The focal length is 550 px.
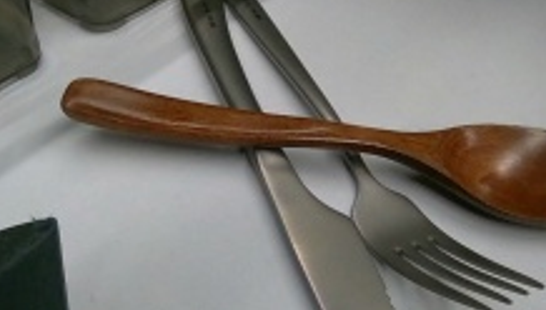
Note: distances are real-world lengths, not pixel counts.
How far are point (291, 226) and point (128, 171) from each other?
0.06m

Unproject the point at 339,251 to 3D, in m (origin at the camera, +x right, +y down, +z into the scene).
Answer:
(0.019, 0.028, 0.154)

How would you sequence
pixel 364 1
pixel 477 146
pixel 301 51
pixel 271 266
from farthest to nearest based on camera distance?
pixel 364 1, pixel 301 51, pixel 477 146, pixel 271 266

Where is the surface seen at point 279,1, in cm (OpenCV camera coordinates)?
(0.3, -7.0, 25.8)

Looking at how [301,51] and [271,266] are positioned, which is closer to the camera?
[271,266]

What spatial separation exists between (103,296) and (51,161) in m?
0.05

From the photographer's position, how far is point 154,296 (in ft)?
0.47

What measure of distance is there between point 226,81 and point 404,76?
0.244 ft

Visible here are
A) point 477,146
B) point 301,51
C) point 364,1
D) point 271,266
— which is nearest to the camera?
point 271,266

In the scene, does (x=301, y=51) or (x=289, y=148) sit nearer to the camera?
(x=289, y=148)

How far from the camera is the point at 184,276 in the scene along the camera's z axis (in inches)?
5.89

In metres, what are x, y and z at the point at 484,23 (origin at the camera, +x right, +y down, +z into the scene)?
(0.100, -0.062, 0.261)

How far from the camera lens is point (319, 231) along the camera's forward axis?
159 millimetres

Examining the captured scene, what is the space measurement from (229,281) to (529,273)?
0.297 ft

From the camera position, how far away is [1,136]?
181 millimetres

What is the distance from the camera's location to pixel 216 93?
206 mm

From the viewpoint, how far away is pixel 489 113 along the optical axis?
21.3cm

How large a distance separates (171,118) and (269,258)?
0.06 metres

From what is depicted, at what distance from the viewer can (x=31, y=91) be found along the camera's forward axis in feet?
0.65

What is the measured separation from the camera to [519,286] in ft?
0.51

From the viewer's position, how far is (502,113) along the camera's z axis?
0.701 ft

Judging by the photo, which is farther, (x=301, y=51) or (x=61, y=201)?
(x=301, y=51)

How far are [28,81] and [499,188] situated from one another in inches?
6.59
